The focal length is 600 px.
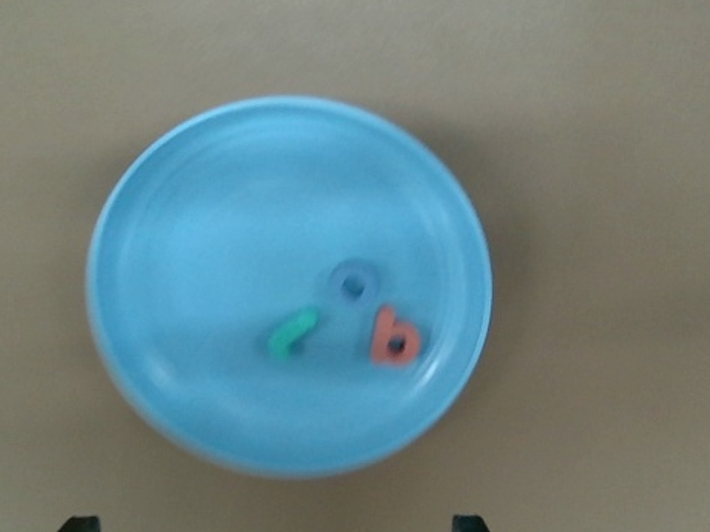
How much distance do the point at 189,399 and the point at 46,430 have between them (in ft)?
0.317

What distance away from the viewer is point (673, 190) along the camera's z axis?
30.7 centimetres

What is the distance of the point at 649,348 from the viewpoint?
0.333 meters

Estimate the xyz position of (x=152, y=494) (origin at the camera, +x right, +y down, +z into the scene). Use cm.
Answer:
(-12.5, 14.1, 35.0)

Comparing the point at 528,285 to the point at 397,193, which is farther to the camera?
the point at 528,285

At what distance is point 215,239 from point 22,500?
21.7cm

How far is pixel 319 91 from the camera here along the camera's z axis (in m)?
0.285

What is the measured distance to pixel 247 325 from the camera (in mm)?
312

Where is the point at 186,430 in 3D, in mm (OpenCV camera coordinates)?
(-92, 90, 314)

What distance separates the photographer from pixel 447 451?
348mm

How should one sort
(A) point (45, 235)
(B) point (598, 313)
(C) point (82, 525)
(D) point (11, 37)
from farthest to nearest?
1. (B) point (598, 313)
2. (A) point (45, 235)
3. (D) point (11, 37)
4. (C) point (82, 525)

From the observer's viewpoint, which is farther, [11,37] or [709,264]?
[709,264]

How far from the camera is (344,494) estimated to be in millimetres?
355

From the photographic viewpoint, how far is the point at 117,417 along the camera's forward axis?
333mm

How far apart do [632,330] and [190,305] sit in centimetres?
23.7

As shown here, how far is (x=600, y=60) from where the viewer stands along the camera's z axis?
0.287m

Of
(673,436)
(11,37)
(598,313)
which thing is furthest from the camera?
(673,436)

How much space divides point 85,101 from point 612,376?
312 millimetres

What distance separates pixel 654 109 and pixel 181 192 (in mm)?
229

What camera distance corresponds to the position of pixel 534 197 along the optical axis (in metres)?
0.305

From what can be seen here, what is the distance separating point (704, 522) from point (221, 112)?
372 mm

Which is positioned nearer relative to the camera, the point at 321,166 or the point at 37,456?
the point at 321,166

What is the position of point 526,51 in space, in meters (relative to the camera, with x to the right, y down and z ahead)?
(0.078, -0.098, 0.284)
